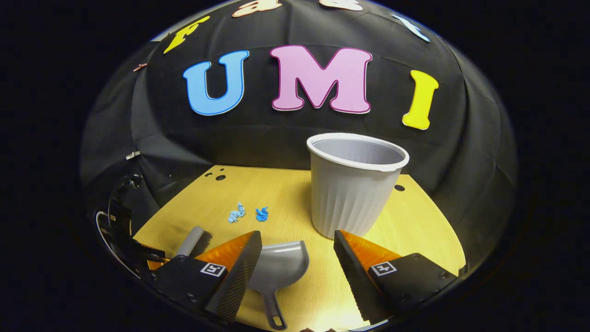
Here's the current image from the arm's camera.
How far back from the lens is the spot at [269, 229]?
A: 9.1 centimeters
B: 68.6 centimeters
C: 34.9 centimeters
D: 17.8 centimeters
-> C: 34.9 centimeters
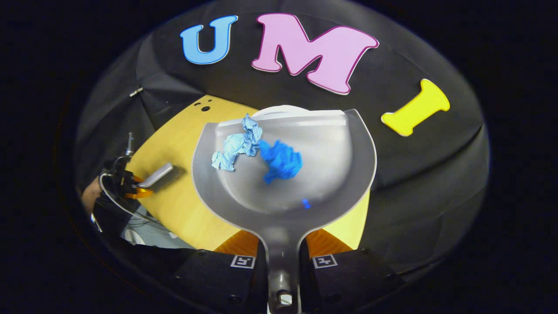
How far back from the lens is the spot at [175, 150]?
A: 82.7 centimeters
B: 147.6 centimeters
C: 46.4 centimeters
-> C: 46.4 centimeters
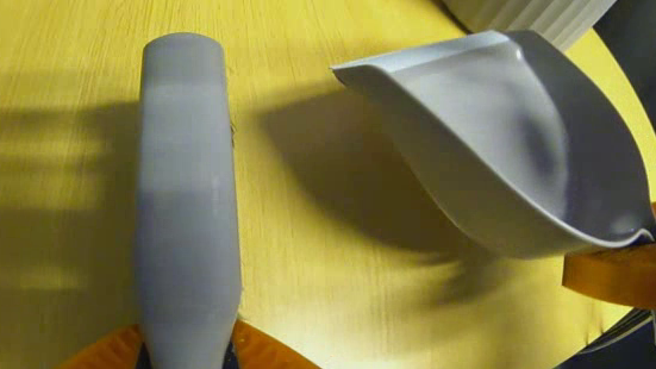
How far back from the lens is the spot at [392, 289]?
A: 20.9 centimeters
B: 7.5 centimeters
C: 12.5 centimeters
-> A: 20.9 centimeters
